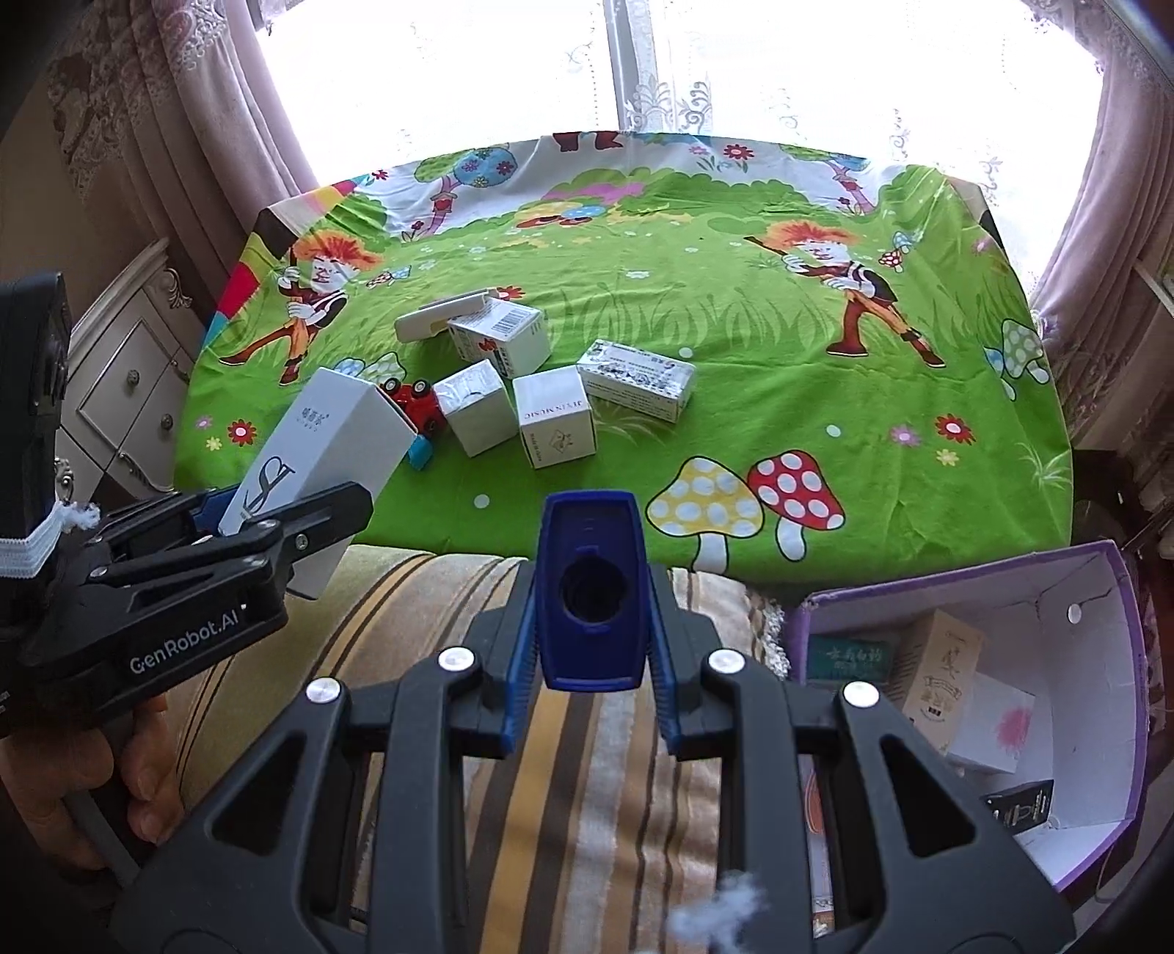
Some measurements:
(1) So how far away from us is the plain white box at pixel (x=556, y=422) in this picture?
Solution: I'd say 25.0 cm.
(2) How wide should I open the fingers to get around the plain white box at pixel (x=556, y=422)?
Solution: Something like 4.0 cm.
